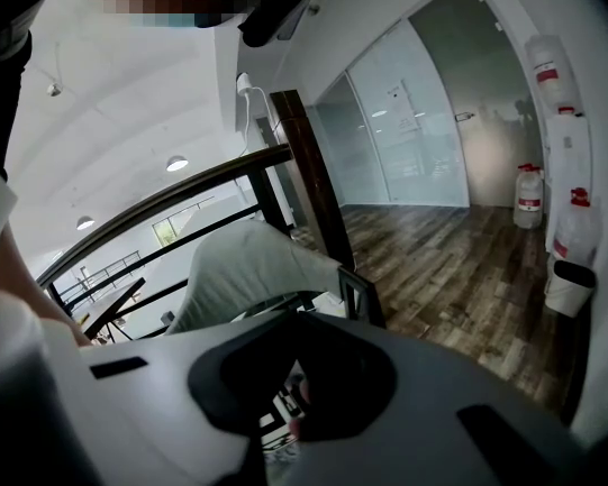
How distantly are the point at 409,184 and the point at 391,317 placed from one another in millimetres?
2022

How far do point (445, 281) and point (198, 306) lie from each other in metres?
1.245

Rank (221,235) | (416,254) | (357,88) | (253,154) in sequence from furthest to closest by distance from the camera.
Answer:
(357,88), (416,254), (253,154), (221,235)

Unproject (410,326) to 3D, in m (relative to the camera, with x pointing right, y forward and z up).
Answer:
(0.535, 0.740, -0.426)

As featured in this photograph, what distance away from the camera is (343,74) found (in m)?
1.906

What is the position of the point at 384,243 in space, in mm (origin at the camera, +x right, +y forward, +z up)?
(794, 1582, -7)

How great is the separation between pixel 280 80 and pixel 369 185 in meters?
2.660

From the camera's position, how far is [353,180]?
3113 millimetres

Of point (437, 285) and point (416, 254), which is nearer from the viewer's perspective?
point (437, 285)

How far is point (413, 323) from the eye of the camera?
0.743 metres

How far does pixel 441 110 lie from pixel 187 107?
452.7 centimetres

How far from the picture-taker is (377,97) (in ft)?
5.734

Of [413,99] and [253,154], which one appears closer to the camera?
[253,154]

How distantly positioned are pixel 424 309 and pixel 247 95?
139.7 cm

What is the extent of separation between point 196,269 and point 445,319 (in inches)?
42.44

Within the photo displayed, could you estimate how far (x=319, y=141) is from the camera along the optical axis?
3157mm

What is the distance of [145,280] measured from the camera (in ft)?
2.216

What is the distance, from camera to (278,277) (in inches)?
19.15

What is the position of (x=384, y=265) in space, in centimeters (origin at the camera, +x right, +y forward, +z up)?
(63.6, 126.8, -18.3)

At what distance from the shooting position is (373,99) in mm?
1810

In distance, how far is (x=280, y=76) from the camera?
2366 millimetres

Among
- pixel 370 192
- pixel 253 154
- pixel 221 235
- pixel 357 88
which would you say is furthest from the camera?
pixel 370 192
